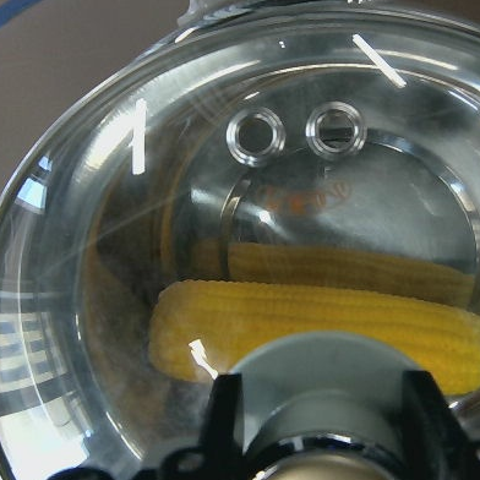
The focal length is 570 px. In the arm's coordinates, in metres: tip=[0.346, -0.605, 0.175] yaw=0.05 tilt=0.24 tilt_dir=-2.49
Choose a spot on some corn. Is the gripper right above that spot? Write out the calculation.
Corn: at (210, 323)
Where the gripper would land: (356, 252)
Error right in the picture ~ -0.064 m
Error up in the picture ~ -0.025 m
Picture right, in the arm's axes = (cos(yaw), sin(yaw)) = (cos(0.05), sin(0.05)) = (0.999, 0.050)
Picture up, in the arm's axes = (-sin(yaw), cos(yaw)) = (-0.050, 0.999)
Move = error right * picture right + error up * picture up = -0.064 * (0.999, 0.050) + (-0.025) * (-0.050, 0.999) = (-0.063, -0.028) m
New position = tip + move = (0.346, -0.605) + (-0.063, -0.028) = (0.283, -0.633) m
Distance to move = sqrt((-0.063)**2 + (-0.028)**2) = 0.069 m
Lined up (within 0.02 m)? 0.069 >= 0.02, so no
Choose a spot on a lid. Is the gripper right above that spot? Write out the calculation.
Lid: at (372, 145)
Where the gripper would land: (356, 252)
Error right in the picture ~ 0.008 m
Error up in the picture ~ 0.057 m
Picture right, in the arm's axes = (cos(yaw), sin(yaw)) = (cos(0.05), sin(0.05)) = (0.999, 0.050)
Picture up, in the arm's axes = (-sin(yaw), cos(yaw)) = (-0.050, 0.999)
Move = error right * picture right + error up * picture up = 0.008 * (0.999, 0.050) + 0.057 * (-0.050, 0.999) = (0.005, 0.057) m
New position = tip + move = (0.346, -0.605) + (0.005, 0.057) = (0.351, -0.548) m
Distance to move = sqrt(0.005**2 + 0.057**2) = 0.057 m
Lined up (within 0.02 m)? 0.057 >= 0.02, so no
